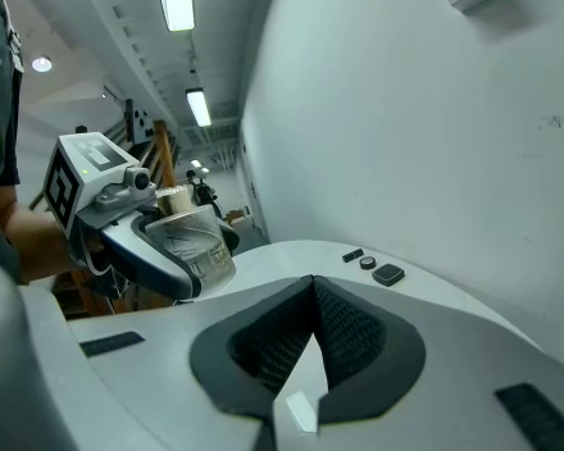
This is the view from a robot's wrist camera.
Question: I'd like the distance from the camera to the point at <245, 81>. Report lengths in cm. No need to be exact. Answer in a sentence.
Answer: Looking through the camera, the point at <245, 81> is about 187 cm away.

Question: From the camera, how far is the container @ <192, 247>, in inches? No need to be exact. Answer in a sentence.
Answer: From the lens, the container @ <192, 247> is about 7 in away.

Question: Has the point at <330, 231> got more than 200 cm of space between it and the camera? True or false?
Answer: False

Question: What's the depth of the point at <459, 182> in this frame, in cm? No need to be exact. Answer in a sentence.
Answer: Along the camera's viewing axis, the point at <459, 182> is 27 cm out.

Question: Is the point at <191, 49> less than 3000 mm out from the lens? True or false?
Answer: True

